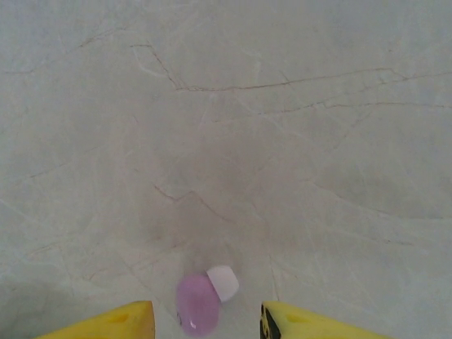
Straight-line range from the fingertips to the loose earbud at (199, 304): 1.5 cm.
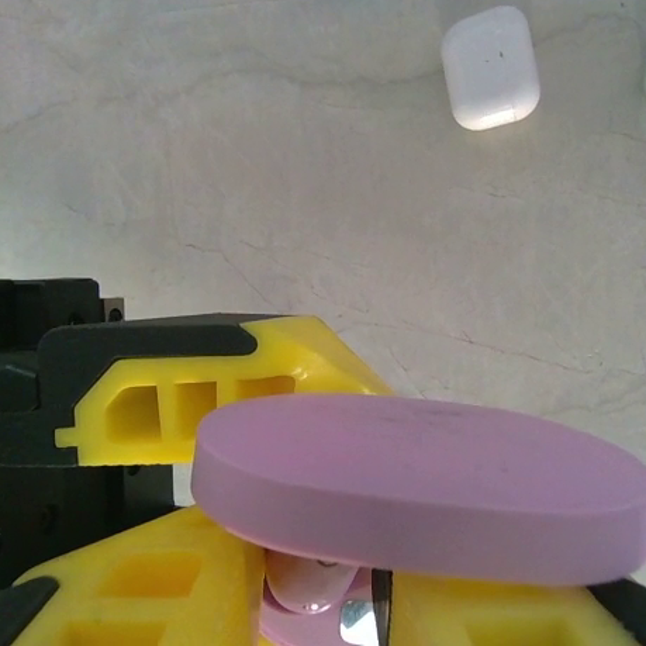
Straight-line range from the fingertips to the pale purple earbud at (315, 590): 1.1 cm.
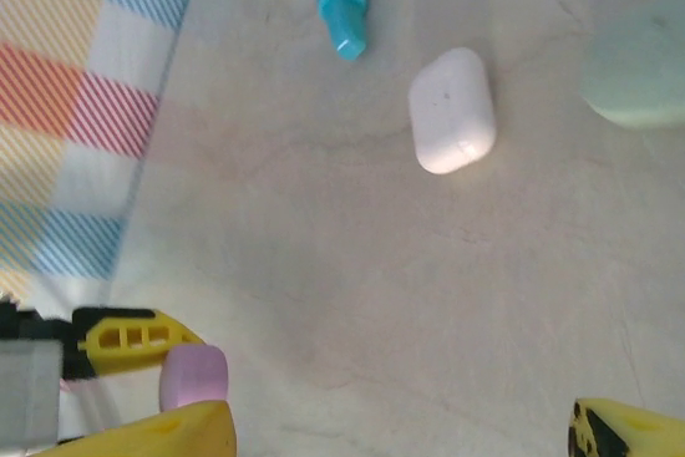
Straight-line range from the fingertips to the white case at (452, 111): 17.1 cm.
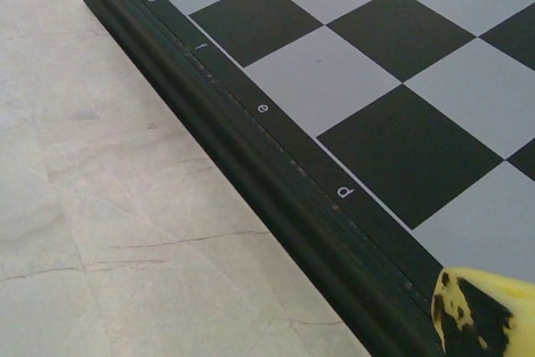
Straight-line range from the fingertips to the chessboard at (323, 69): 9.9 cm.
